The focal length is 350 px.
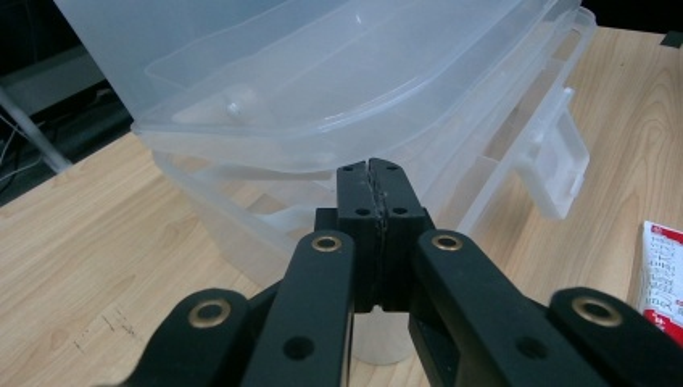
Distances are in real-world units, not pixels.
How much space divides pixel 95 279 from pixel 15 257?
0.282 ft

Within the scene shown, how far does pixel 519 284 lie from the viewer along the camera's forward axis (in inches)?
9.27

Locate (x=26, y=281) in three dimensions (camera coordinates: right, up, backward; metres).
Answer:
(-0.246, -0.068, -0.271)

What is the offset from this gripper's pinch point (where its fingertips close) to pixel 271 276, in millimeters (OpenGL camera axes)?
(-56, -52, -118)

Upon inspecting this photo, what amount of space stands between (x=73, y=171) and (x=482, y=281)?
0.430 m

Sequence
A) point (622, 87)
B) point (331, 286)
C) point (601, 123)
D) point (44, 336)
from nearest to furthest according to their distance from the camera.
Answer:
point (331, 286), point (44, 336), point (601, 123), point (622, 87)

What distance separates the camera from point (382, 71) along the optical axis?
0.990 feet

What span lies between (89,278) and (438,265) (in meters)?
0.297

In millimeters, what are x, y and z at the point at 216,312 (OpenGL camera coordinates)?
(-22, -21, -61)

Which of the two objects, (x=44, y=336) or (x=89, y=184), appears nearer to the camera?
(x=44, y=336)

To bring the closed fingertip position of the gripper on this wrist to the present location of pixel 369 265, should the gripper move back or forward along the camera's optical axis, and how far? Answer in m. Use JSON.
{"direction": "back", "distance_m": 0.024}

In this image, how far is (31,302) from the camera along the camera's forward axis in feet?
0.843

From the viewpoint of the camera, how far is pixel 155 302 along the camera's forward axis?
9.79 inches

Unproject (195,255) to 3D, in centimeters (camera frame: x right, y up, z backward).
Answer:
(-11.5, -4.9, -27.5)

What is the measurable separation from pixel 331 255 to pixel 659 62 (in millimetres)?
541

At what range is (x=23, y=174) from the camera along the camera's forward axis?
4.660 ft

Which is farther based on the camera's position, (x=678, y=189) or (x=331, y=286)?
(x=678, y=189)

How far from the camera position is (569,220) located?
26.8 centimetres

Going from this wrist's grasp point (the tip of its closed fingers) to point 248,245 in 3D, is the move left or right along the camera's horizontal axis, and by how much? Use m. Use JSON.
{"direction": "left", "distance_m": 0.069}

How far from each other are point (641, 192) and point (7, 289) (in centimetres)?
50.6

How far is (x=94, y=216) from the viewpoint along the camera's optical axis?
31.4 centimetres

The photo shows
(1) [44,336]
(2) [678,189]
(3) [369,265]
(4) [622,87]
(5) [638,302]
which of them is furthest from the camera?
(4) [622,87]

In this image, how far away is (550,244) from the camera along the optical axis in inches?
10.05

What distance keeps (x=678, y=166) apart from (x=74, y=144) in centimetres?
196.6

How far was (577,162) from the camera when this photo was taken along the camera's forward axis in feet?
0.764

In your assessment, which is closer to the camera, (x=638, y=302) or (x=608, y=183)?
(x=638, y=302)

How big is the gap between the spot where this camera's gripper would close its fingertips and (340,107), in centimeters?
17.9
